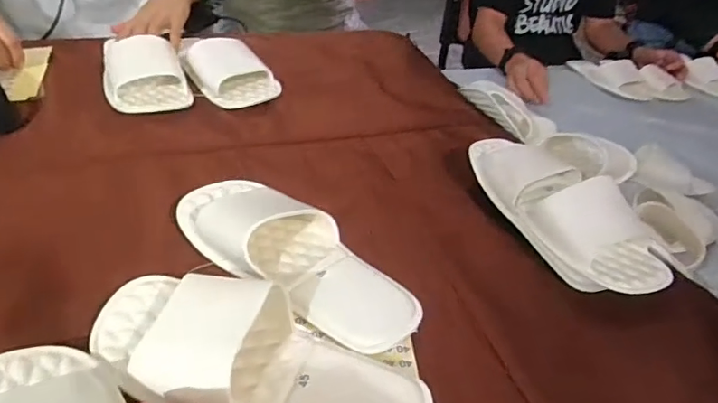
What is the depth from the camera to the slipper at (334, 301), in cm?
48.3
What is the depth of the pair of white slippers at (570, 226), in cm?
57.3
